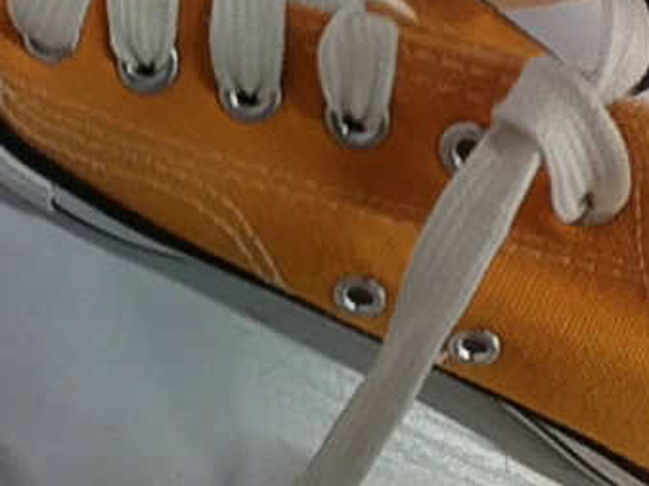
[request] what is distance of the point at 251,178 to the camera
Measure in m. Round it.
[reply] about 0.10 meters
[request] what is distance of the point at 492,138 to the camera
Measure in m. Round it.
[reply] about 0.08 meters
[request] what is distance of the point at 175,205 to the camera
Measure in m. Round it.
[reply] about 0.10 meters
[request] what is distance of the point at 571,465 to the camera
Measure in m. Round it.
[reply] about 0.14 meters
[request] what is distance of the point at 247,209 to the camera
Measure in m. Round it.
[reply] about 0.10 meters
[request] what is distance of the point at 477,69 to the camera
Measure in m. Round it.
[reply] about 0.09 meters
